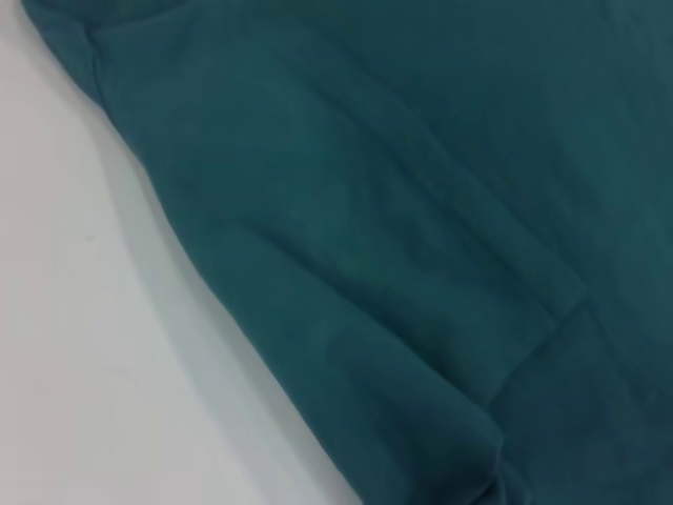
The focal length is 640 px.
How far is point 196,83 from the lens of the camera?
0.838 ft

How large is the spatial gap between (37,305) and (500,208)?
0.18 metres

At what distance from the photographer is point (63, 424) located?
19.9 cm

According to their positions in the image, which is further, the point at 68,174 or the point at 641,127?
the point at 641,127

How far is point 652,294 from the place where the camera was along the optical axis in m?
0.27

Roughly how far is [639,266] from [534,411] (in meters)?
0.08

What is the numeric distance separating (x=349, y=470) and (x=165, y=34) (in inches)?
7.15

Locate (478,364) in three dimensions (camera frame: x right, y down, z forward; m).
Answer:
(0.055, 0.040, 0.236)

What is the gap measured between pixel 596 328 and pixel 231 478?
0.493ft

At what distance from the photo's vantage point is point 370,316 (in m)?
0.23

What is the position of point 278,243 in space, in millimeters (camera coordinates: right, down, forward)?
(-19, -5, 238)

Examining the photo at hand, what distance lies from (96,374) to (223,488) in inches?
2.15

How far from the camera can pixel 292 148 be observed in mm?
255

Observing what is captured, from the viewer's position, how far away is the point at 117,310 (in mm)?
216

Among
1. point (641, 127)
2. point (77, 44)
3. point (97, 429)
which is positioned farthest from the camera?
point (641, 127)

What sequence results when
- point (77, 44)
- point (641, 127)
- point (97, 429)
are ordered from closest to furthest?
1. point (97, 429)
2. point (77, 44)
3. point (641, 127)

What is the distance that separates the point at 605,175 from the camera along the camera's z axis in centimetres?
28.8

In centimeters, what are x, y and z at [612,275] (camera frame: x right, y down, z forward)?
(11.6, 0.8, 26.5)

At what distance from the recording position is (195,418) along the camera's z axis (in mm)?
208

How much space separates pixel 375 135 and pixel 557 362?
0.377ft

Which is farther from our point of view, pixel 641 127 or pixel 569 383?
pixel 641 127

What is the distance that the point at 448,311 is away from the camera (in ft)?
0.79
